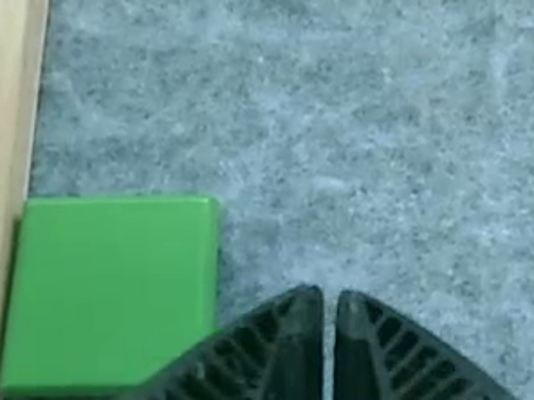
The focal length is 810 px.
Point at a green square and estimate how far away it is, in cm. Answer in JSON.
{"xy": [110, 290], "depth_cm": 14.4}
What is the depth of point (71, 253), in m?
0.146
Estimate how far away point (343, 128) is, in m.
0.163
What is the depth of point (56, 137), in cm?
16.2
